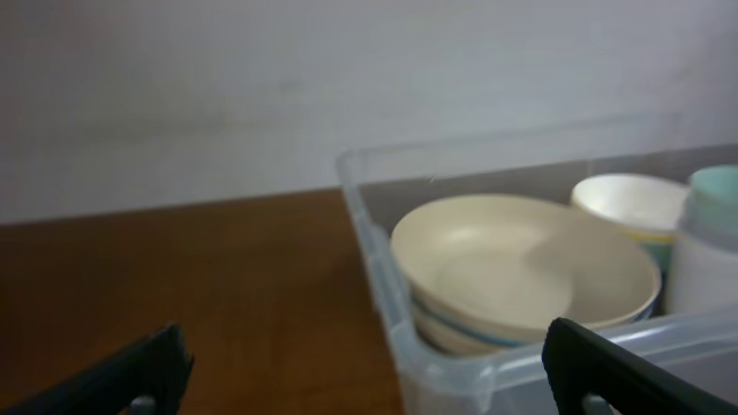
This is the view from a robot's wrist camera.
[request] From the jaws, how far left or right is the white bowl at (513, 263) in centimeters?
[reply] right: 14.1 cm
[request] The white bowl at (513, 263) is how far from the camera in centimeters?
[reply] 36.7 cm
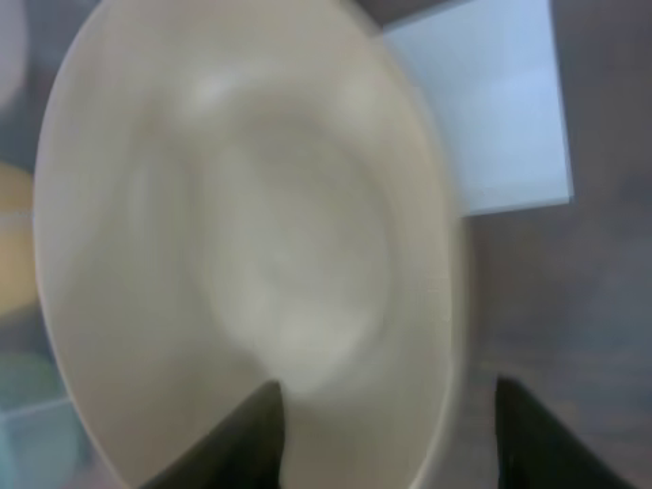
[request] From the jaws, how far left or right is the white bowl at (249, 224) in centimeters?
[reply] left: 6.1 cm
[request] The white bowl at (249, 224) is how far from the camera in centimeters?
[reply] 20.5 cm
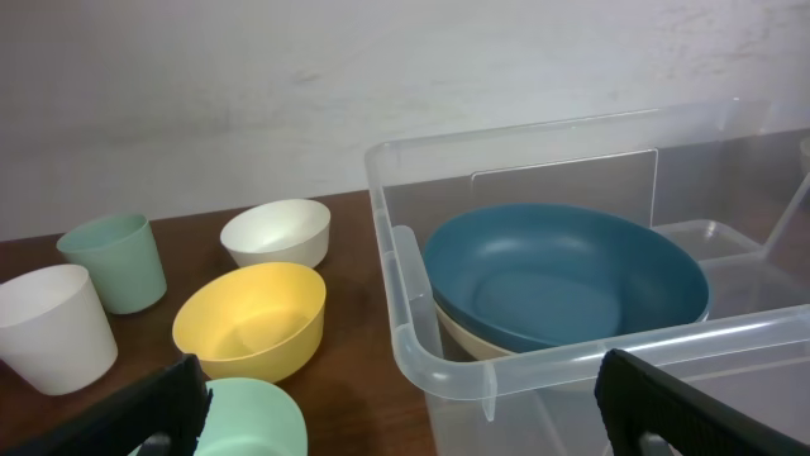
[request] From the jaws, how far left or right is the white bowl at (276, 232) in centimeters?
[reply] left: 15.8 cm
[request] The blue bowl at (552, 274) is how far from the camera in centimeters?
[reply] 36.5 cm
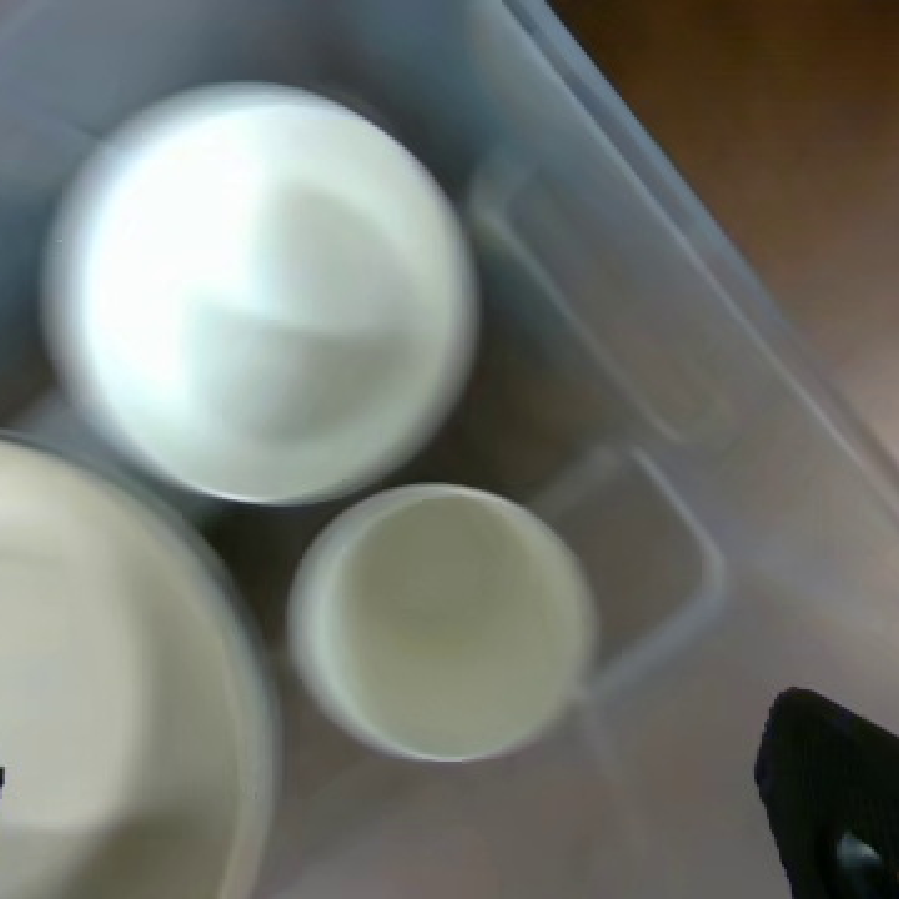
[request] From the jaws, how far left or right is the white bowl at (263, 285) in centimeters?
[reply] left: 4.2 cm
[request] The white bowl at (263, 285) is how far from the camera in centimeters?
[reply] 27.9 cm
